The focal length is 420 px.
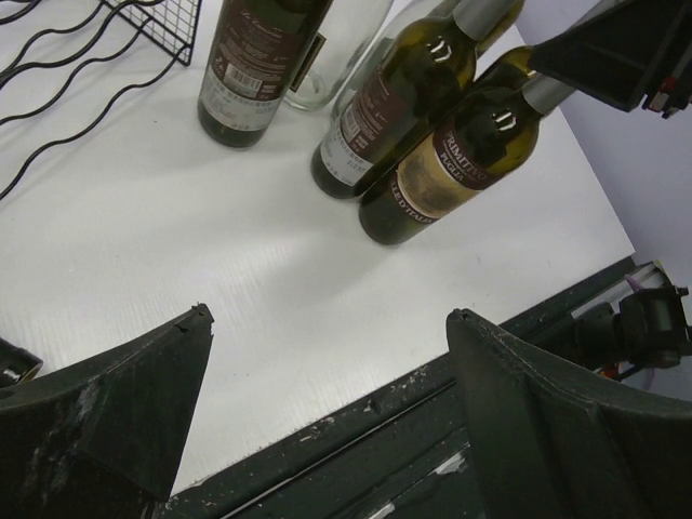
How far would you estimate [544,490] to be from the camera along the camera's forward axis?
77 millimetres

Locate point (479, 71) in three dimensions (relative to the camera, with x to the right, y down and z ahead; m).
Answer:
(0.220, -0.324, 0.706)

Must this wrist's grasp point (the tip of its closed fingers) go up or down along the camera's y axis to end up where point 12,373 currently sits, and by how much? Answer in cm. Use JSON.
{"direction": "down", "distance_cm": 4.7}

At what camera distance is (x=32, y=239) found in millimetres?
331

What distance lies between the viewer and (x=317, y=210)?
46.6 cm

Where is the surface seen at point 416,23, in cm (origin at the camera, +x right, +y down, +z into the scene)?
(5.3, -18.8, 32.7)

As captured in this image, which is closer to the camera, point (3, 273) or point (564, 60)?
point (564, 60)

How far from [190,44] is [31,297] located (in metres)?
0.297

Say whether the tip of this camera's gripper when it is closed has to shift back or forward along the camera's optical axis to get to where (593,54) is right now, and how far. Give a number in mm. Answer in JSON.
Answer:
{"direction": "forward", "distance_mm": 113}

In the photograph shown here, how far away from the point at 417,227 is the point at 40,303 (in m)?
0.339

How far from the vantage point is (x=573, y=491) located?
0.068 meters

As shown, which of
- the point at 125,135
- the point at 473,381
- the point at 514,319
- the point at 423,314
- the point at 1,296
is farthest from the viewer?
the point at 514,319

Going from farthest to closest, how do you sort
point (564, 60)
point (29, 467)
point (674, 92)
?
point (564, 60) → point (674, 92) → point (29, 467)

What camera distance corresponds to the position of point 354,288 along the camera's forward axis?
45.5cm

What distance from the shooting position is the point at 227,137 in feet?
1.392

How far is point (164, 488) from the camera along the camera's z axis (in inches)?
4.46

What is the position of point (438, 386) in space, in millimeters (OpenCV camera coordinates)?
(99, 135, 467)

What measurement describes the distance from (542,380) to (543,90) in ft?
0.938

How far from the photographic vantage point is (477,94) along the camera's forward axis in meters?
0.345

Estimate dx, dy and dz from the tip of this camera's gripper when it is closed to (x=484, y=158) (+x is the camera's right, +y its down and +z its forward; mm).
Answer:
(117, -105, 194)

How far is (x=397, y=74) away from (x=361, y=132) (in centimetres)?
6.5

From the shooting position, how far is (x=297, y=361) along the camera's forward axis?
0.399 meters

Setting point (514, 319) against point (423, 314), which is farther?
point (514, 319)

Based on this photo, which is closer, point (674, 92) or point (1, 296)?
point (674, 92)

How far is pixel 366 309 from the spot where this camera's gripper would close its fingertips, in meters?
0.307

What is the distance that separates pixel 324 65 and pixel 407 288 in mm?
256

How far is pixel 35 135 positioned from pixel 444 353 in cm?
45.2
